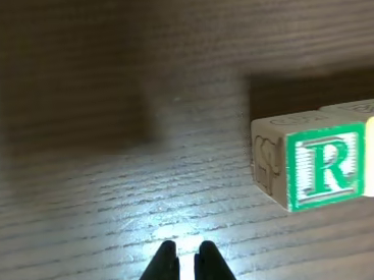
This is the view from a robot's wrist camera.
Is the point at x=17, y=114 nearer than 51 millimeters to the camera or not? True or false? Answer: false
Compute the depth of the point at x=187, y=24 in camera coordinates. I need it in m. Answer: 0.122 meters
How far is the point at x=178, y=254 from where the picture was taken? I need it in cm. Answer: 14.0 centimeters
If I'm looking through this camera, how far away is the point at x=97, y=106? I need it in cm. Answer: 12.1 centimeters
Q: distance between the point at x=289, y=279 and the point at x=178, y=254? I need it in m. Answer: 0.056 meters
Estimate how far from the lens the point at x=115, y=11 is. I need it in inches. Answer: 4.6 inches
